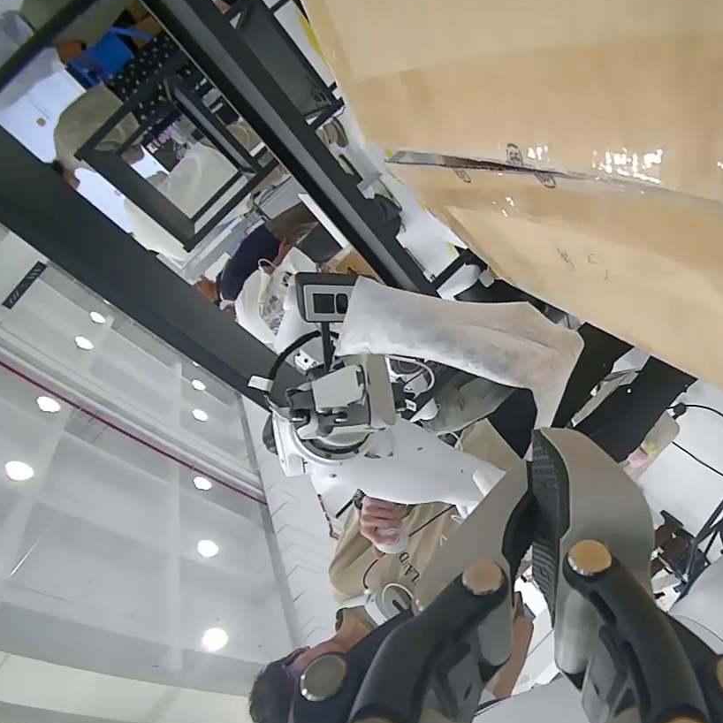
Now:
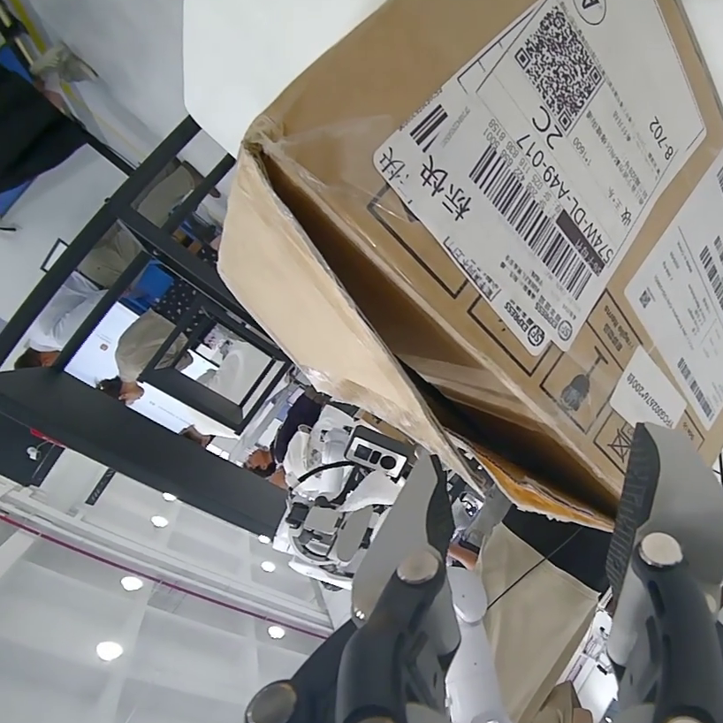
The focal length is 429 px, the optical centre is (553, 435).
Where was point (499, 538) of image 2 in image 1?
[481, 434]
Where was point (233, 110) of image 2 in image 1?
out of view
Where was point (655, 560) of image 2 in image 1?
moved
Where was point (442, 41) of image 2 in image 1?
out of view
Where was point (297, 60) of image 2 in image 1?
out of view
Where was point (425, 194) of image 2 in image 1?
out of view
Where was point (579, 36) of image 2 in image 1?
out of view
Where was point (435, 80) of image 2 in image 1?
out of view
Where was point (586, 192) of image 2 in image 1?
out of view
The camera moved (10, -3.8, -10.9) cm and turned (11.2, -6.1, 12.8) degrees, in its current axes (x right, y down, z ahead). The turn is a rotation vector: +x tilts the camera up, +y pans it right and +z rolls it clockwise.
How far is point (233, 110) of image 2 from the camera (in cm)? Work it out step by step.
In image 1: out of view, so can't triangulate
Depth by eye ≈ 44.0 cm
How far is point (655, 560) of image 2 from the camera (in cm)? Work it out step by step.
In image 1: it moved, so can't triangulate
Depth by eye ≈ 8.2 cm
